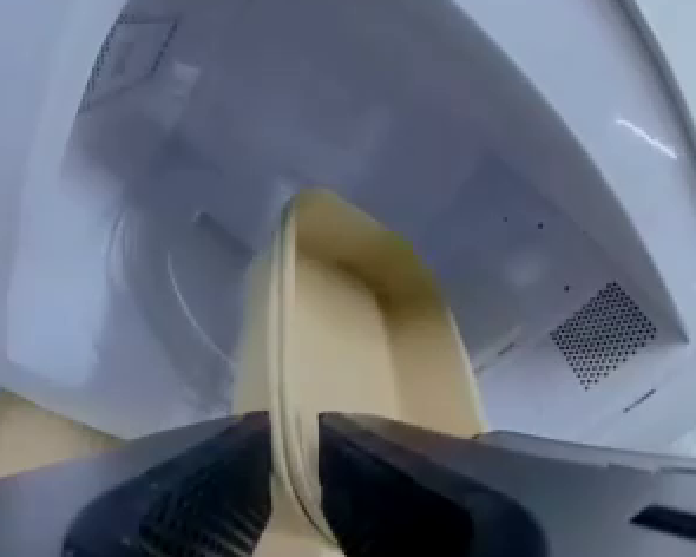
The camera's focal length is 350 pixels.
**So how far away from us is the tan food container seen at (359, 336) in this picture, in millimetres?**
It's 182 mm away.

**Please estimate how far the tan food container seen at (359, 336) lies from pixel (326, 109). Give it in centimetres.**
approx 24.2 cm

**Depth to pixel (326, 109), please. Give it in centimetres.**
Estimated at 32.4 cm.

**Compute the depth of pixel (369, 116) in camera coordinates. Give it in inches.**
12.9 in from the camera.

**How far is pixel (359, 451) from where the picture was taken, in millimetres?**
Pixel (359, 451) sits about 90 mm away.

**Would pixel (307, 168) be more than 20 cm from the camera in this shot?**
Yep

